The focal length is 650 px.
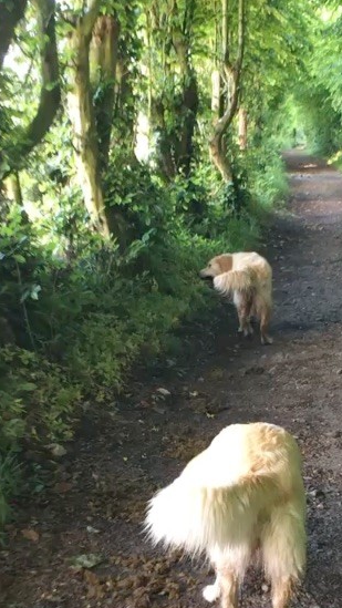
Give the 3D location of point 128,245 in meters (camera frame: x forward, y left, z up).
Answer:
(8.29, 0.51, 0.71)

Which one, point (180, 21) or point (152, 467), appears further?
point (180, 21)

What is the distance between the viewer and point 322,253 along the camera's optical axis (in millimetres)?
12772

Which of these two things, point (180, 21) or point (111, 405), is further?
point (180, 21)

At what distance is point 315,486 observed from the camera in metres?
4.43

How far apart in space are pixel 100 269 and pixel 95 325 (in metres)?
1.16

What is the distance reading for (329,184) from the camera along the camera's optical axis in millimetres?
24279

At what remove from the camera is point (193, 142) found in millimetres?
12391

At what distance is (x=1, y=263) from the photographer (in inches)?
226

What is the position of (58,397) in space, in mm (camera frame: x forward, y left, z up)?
(5396, 923, -773)

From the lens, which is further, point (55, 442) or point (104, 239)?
point (104, 239)

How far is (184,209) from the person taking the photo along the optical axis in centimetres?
1124

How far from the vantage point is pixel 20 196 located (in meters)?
7.10

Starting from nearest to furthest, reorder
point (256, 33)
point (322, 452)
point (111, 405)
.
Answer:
point (322, 452)
point (111, 405)
point (256, 33)

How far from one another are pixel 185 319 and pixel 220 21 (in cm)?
817

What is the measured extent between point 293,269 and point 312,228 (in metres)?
4.19

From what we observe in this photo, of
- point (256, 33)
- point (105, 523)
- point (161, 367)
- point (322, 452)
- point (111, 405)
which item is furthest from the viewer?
point (256, 33)

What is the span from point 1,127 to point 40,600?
454 cm

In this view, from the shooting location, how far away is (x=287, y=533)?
283 centimetres

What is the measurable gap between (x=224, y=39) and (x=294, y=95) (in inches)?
950

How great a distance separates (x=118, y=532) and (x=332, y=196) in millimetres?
18345

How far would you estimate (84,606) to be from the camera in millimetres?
3325

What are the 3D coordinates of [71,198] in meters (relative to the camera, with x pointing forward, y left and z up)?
(7.94, 1.15, 1.21)
